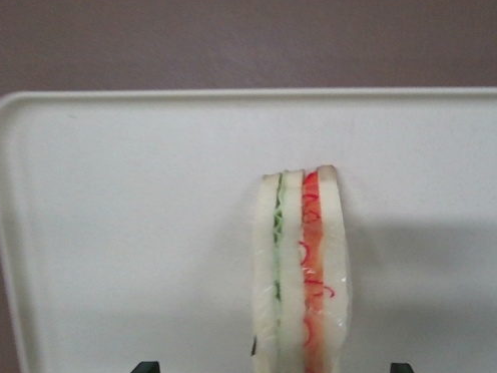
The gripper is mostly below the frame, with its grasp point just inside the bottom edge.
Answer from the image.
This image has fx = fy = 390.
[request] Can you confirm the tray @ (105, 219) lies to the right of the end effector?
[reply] No
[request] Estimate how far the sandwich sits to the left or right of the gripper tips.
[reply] Right: 1.0 cm
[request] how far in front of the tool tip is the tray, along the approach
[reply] About 10.9 cm
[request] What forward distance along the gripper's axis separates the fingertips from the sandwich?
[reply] About 2.5 cm
